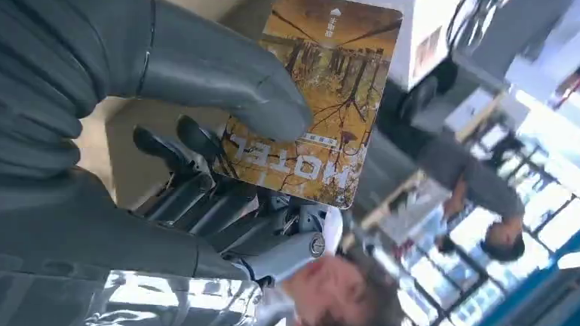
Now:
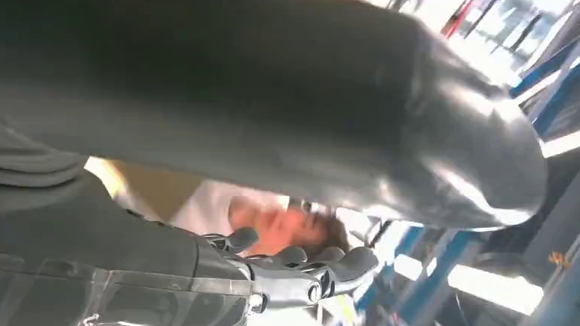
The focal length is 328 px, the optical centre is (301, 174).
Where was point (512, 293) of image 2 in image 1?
out of view
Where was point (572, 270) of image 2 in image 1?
out of view
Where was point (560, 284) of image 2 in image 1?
out of view
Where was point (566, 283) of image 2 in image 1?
out of view
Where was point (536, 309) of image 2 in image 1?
out of view
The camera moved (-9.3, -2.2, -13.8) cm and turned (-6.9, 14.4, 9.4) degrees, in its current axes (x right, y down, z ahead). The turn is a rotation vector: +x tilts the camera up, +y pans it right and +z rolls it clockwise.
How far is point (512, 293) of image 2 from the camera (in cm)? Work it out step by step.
Same point in image 1: out of view, so can't triangulate
Depth ≈ 250.5 cm
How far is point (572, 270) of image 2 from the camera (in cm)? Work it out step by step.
Same point in image 1: out of view, so can't triangulate
Depth ≈ 213.4 cm
